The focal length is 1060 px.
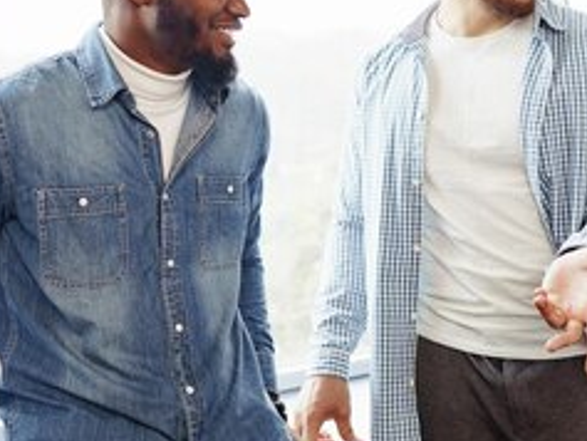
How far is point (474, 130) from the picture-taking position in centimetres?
171

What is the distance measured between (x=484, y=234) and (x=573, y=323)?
0.32m

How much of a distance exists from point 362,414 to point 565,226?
0.57 m

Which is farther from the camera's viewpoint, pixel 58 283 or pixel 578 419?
pixel 578 419

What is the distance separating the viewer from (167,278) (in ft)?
4.36

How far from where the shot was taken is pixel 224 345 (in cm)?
138

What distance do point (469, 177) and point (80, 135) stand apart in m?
0.67

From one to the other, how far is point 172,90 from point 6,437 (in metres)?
0.50

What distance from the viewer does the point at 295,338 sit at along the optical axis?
83.9 inches

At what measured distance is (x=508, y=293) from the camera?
167cm

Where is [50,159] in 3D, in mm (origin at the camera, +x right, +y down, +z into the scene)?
(-303, -76, 1315)

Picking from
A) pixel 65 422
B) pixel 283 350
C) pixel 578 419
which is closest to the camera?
pixel 65 422

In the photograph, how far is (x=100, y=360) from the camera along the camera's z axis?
4.23 ft

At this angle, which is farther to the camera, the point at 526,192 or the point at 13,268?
the point at 526,192

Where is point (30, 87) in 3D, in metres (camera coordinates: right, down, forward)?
(-0.34, -0.17, 1.35)

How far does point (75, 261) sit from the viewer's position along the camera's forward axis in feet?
4.27

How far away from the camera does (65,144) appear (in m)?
1.32

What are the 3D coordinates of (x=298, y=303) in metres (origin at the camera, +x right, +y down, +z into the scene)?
(0.01, 0.17, 2.13)

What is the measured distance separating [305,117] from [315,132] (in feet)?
0.14

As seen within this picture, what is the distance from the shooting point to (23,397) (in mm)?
1312

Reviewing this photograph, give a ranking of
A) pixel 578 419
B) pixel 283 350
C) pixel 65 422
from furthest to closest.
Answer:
pixel 283 350 → pixel 578 419 → pixel 65 422

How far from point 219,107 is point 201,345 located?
1.08 feet

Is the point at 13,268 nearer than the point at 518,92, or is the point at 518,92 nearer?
the point at 13,268
